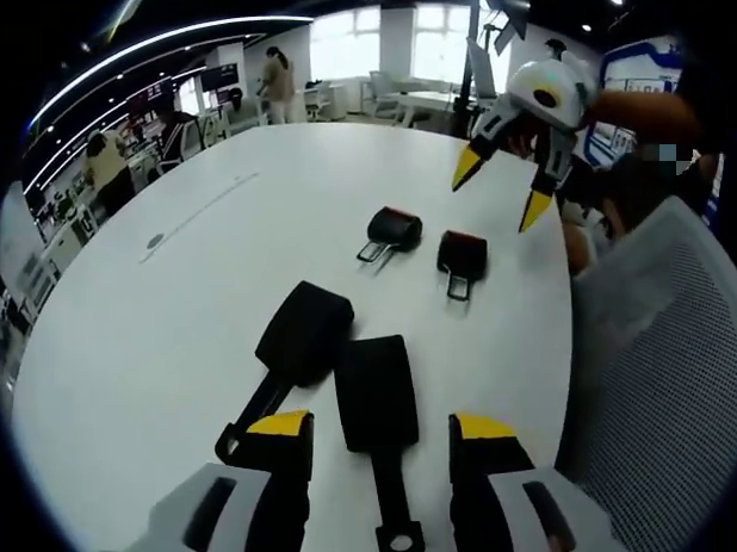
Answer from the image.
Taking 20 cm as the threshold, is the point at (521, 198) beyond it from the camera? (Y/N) Y
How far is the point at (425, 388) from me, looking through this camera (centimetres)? 17.1 cm
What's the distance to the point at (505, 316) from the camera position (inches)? 8.3 in
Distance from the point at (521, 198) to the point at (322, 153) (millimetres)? 402 mm
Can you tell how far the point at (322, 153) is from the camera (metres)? 0.489 m
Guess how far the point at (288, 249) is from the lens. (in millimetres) 278 mm
